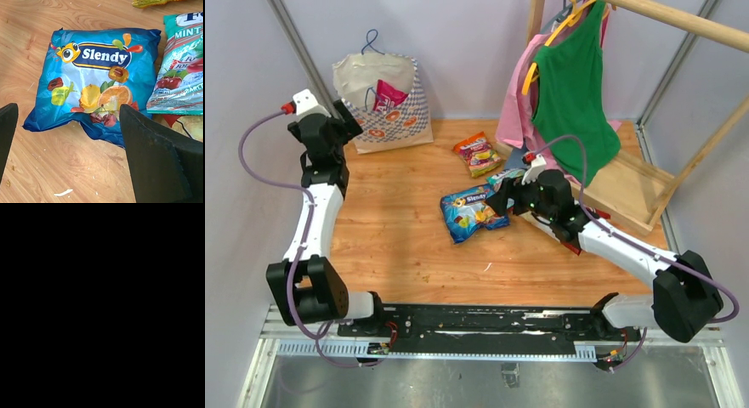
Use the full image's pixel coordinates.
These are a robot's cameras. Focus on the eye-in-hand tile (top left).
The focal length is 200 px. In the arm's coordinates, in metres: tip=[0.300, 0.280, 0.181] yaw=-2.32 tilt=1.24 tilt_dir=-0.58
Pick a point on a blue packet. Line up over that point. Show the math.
Blue packet: at (95, 85)
Spot straight below the gripper: (114, 128)
Offset right in the image ≈ -0.019 m
Offset up in the image ≈ 0.059 m
Image right, in the arm's axes = (cos(yaw), sin(yaw)) = (cos(-2.32), sin(-2.32)) = (-0.681, -0.732)
Image up, in the arm's axes = (-sin(yaw), cos(yaw)) = (0.732, -0.681)
Move = offset right × image right + offset up × image up = -0.019 × (-0.681, -0.732) + 0.059 × (0.732, -0.681) = (0.056, -0.026) m
Target = tip + move = (0.300, 0.280) + (0.056, -0.026) = (0.356, 0.254) m
Distance to move = √(0.056² + (-0.026)²) = 0.062 m
Lined up already (within 0.02 m)? 0.062 ≥ 0.02, so no
